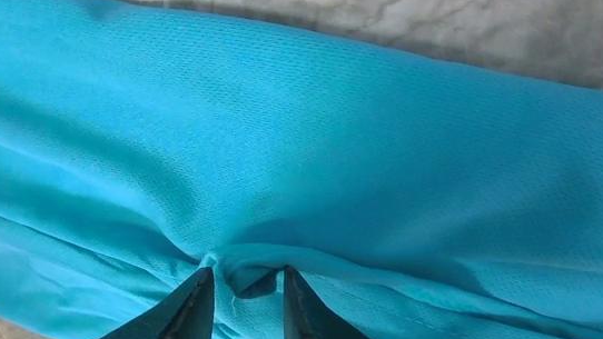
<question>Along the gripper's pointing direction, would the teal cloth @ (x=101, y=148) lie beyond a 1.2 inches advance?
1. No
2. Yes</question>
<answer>2.</answer>
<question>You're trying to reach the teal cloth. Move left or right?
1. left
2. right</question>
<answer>1.</answer>
